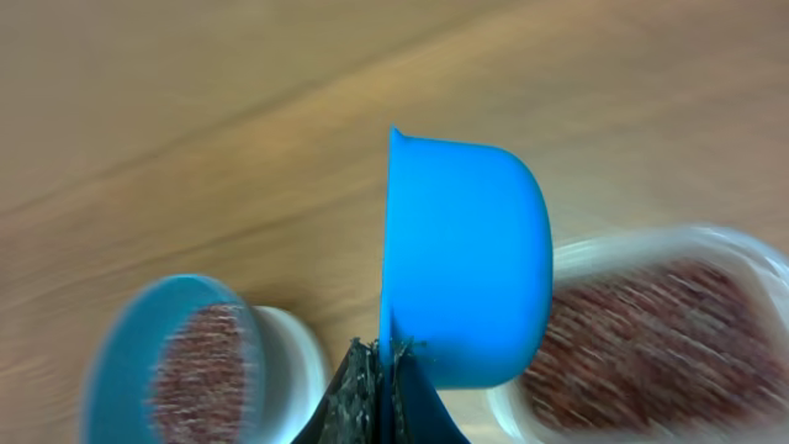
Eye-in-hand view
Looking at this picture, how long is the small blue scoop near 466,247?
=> It measures roughly 0.066 m.
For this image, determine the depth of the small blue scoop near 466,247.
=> Estimated at 0.097 m.
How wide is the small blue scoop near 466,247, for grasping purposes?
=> Best guess: 0.042 m.
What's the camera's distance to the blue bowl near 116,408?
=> 0.320 m from the camera.
